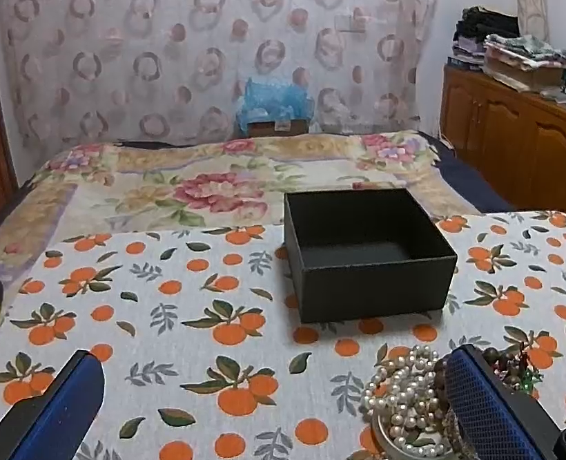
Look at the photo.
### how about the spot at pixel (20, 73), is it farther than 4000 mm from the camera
nope

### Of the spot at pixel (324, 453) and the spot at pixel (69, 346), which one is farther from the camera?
spot at pixel (69, 346)

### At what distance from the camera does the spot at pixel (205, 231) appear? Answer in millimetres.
459

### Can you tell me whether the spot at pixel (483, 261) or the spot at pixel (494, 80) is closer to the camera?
spot at pixel (483, 261)

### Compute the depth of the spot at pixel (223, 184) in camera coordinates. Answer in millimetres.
1269

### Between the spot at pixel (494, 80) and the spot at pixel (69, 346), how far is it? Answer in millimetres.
2076

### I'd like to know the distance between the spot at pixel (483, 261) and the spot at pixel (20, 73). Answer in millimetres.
2297

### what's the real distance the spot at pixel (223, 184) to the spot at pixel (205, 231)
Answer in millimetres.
827

